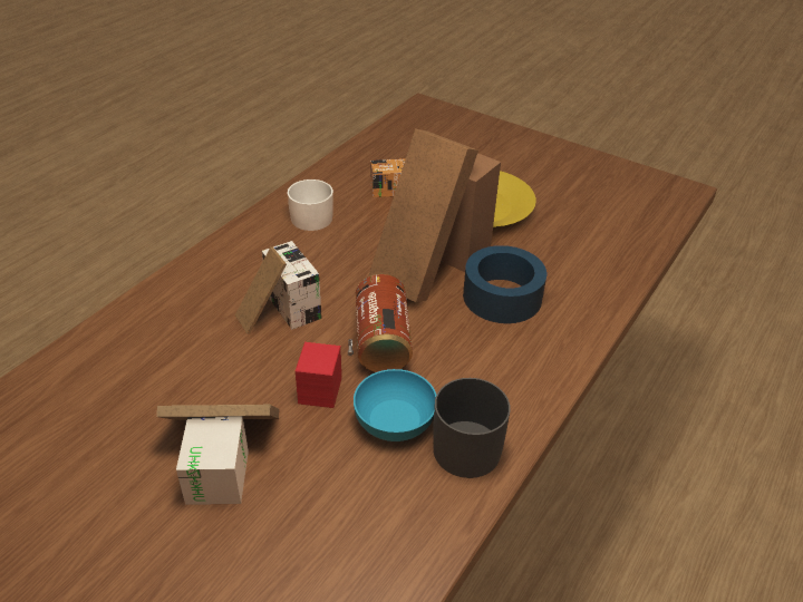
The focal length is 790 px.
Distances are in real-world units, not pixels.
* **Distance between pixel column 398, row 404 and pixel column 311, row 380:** 11 centimetres
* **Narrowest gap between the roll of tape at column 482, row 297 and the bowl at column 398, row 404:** 17 centimetres
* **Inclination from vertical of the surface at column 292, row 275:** 89 degrees
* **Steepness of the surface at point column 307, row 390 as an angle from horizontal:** 90 degrees
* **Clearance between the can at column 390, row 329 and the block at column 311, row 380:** 2 centimetres
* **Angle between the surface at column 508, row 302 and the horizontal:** 90 degrees
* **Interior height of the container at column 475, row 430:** 7 centimetres
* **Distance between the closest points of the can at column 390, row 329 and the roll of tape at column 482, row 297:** 8 centimetres
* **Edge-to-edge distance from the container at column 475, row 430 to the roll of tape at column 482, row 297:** 18 centimetres
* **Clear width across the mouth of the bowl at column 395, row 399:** 9 centimetres
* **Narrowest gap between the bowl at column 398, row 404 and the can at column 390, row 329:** 2 centimetres
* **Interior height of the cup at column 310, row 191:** 5 centimetres
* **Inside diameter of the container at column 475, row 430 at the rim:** 8 centimetres
